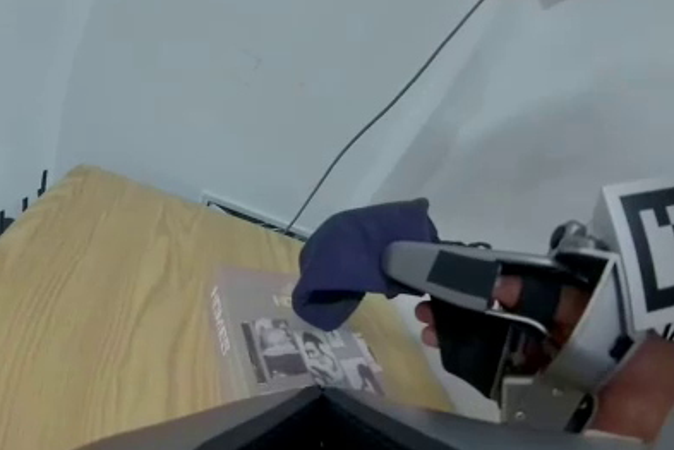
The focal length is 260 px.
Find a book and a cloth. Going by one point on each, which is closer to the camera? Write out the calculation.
Book: at (283, 335), depth ≈ 24.0 cm
Cloth: at (354, 267), depth ≈ 17.6 cm
Compare the depths: 17.6 < 24.0
Closer: cloth
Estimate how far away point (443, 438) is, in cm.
6.2
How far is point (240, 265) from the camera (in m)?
0.34
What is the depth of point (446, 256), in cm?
13.3
